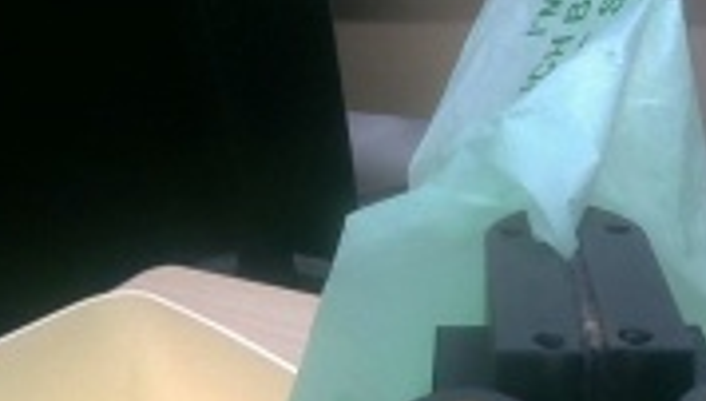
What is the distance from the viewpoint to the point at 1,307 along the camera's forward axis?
4.869ft

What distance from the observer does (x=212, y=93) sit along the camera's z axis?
158.8cm

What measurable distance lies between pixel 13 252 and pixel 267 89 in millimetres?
498

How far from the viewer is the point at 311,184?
1.657 m

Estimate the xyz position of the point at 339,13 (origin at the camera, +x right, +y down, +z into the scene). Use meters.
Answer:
(-0.024, -0.426, 2.007)

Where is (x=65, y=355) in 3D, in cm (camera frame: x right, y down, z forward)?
(-12.5, 6.9, 40.1)

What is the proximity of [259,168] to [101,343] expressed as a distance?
127.8 cm

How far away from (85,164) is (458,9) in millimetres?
797

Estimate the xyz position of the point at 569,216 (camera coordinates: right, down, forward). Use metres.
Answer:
(0.030, 0.002, 0.116)

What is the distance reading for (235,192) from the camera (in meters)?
1.678

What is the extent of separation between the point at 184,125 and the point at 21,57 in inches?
12.73

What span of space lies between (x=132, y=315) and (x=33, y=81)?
1.152 meters

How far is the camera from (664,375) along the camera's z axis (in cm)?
7.7

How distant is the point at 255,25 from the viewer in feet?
5.063

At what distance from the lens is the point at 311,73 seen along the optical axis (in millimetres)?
1539

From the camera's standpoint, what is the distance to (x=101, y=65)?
1537 mm

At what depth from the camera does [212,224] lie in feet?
5.805
